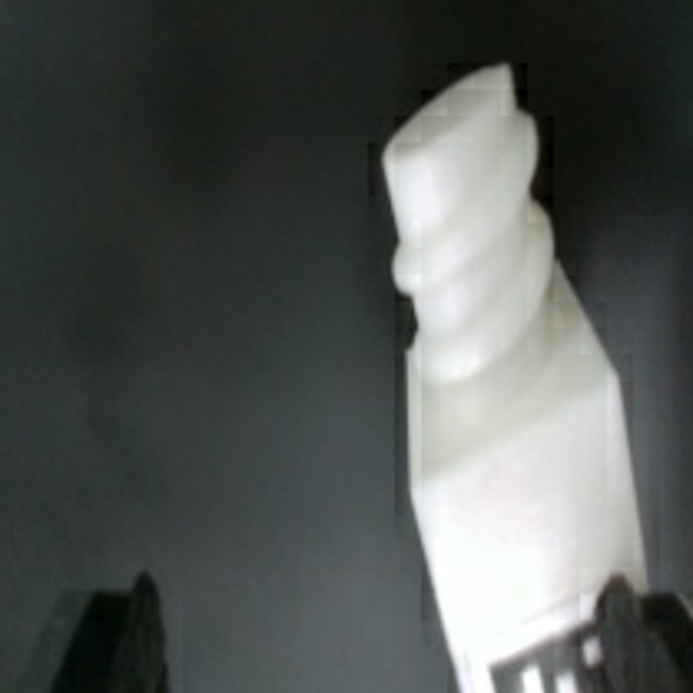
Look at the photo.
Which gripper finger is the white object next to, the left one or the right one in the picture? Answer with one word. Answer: Right
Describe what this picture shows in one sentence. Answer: A white piece with a screw-like end and a black-and-white marker near the bottom lies against a dark background, with dark gripper fingertips at the lower edge.
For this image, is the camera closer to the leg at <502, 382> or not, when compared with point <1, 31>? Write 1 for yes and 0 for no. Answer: 1
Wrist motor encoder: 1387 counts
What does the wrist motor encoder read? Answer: The wrist motor encoder reads 1387 counts.
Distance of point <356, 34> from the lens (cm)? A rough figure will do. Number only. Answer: 9
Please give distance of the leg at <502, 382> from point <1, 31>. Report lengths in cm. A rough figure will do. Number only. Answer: 10
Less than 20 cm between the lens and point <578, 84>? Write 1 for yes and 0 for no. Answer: 1
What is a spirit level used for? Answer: A spirit level is used to check whether a surface is perfectly horizontal or vertical.
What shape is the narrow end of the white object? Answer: It is a rounded post with spiral ridges, like a screw thread.
